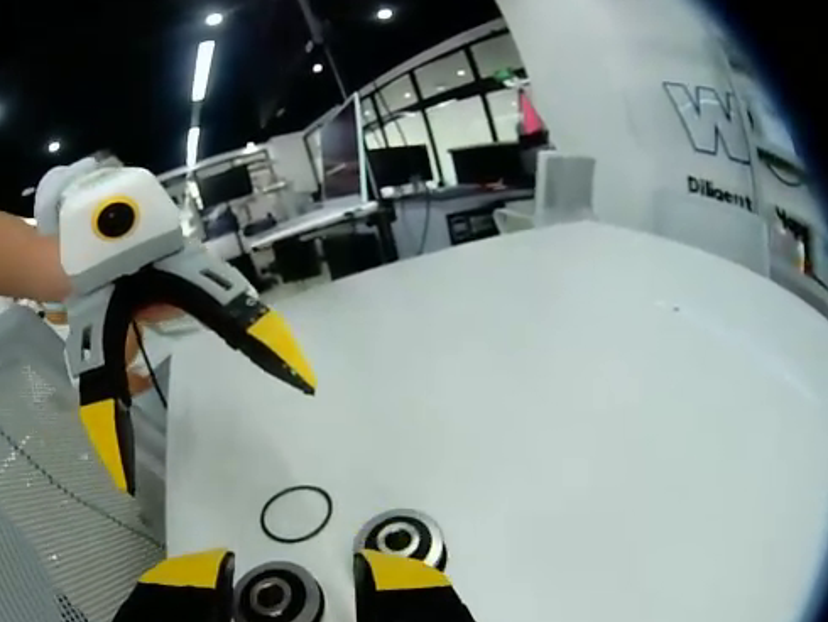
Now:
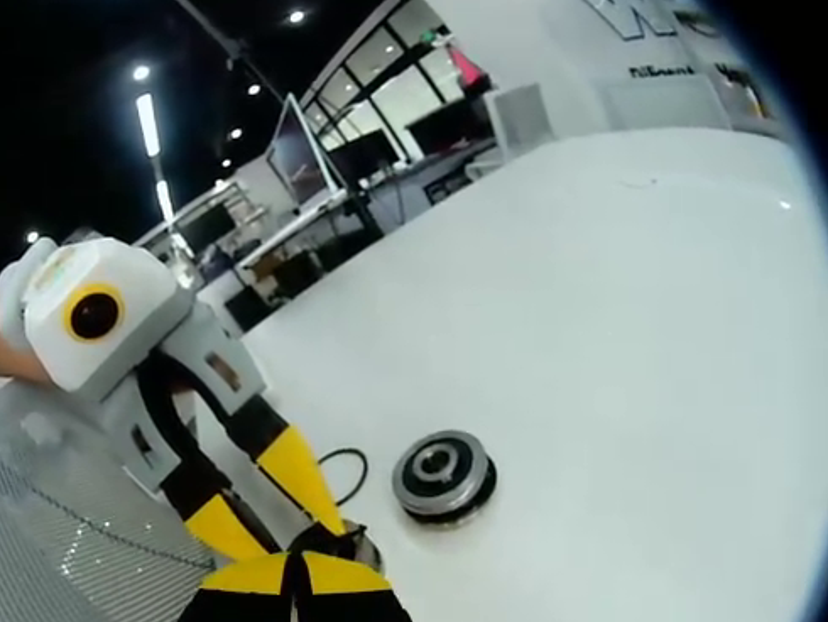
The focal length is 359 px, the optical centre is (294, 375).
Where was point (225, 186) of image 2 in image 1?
[255, 150]
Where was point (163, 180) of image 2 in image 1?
[197, 126]
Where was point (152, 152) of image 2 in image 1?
[196, 98]
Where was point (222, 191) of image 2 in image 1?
[250, 154]
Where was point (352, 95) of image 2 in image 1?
[408, 103]
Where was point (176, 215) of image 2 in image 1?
[198, 163]
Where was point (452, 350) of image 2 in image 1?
[438, 417]
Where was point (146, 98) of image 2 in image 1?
[209, 45]
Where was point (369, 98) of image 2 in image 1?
[423, 111]
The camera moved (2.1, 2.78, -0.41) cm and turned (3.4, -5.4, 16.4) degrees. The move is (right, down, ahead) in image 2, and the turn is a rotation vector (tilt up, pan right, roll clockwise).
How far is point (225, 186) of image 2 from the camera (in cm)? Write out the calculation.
Match in image 1: (255, 150)
Lens distortion: too large to triangulate
Depth: about 419.9 cm
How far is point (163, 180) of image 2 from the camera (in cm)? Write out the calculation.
Match in image 1: (197, 126)
Lens distortion: too large to triangulate
Depth: about 352.2 cm
